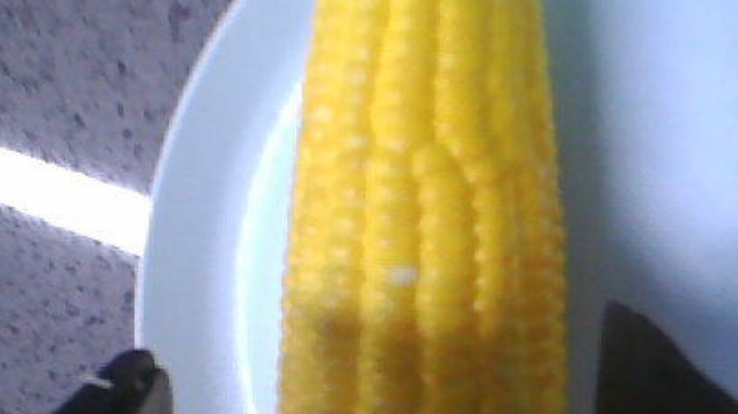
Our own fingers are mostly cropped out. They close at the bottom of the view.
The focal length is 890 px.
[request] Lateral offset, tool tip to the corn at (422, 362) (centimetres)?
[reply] right 0.5 centimeters
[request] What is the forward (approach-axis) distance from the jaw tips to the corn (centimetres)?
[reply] 1.6 centimeters
